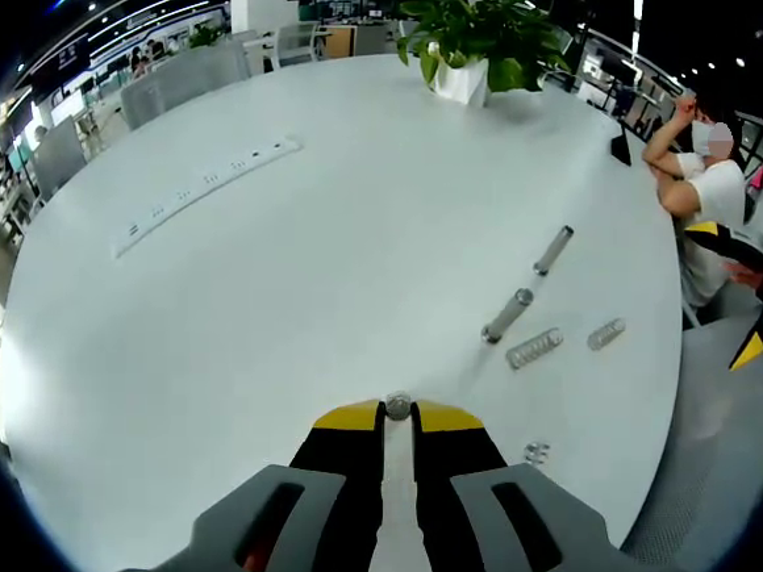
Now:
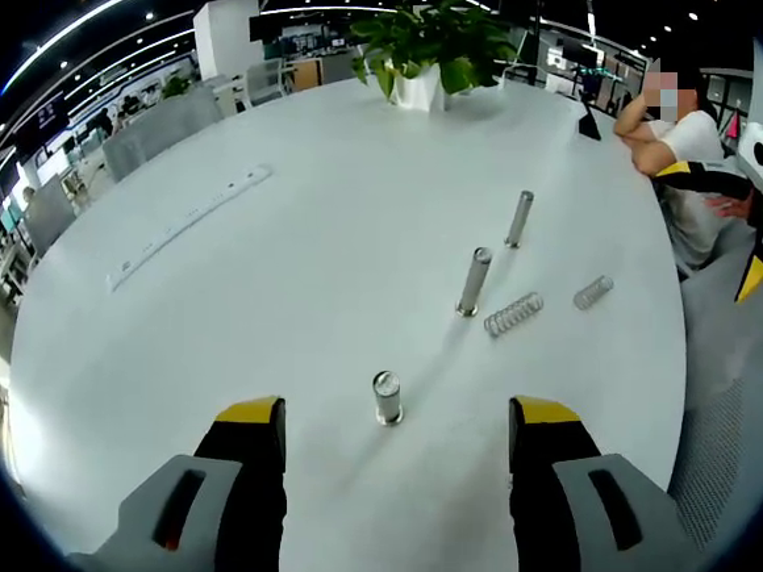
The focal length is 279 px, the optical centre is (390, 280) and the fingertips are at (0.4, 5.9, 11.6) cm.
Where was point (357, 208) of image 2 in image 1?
[389, 204]
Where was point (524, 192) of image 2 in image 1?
[565, 227]
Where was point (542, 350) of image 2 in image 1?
[553, 386]
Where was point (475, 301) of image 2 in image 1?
[503, 331]
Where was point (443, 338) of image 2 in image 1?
[466, 362]
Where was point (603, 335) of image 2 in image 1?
[606, 380]
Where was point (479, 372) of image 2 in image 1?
[492, 401]
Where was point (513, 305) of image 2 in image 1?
[536, 339]
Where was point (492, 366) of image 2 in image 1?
[506, 396]
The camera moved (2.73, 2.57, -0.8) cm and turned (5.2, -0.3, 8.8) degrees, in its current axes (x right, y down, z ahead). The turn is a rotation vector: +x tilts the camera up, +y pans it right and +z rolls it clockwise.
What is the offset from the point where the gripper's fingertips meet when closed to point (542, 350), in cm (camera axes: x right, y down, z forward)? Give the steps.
Match in image 1: (553, 386)
Lens distortion: too large to triangulate
Depth: about 17.8 cm
Right of the camera: about 11.1 cm
Down from the camera: about 5.1 cm
From the fingertips = (right, down, depth) - fingertips = (11.1, 5.1, 17.8) - (0.4, 5.9, 11.6) = (10.7, -0.8, 6.2) cm
Is that point where the fingertips would close? no
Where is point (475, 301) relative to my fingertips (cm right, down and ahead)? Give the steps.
Match in image 1: (503, 331)
Lens distortion: too large to triangulate
Depth: about 19.2 cm
Right of the camera: about 6.1 cm
Down from the camera: about 1.5 cm
From the fingertips = (right, down, depth) - fingertips = (6.1, 1.5, 19.2) - (0.4, 5.9, 11.6) = (5.7, -4.4, 7.6) cm
Is that point where the fingertips would close? no
